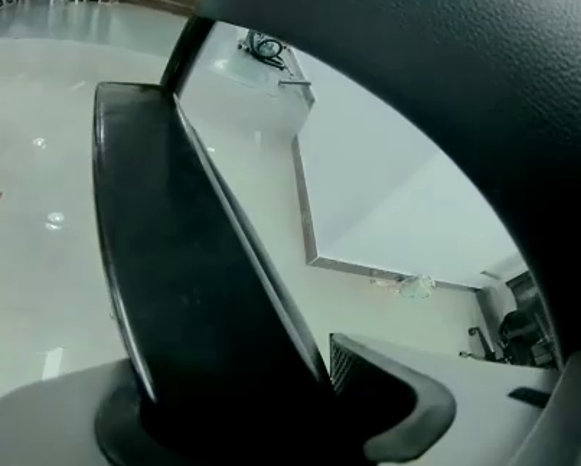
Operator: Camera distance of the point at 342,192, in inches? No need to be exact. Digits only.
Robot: 38
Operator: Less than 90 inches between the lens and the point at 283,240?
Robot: Yes.
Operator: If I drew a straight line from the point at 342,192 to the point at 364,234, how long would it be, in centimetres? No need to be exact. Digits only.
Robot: 21
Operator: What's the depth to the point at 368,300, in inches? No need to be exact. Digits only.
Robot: 44
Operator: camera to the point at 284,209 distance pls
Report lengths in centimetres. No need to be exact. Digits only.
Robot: 117
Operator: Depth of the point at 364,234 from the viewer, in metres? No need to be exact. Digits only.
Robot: 0.92
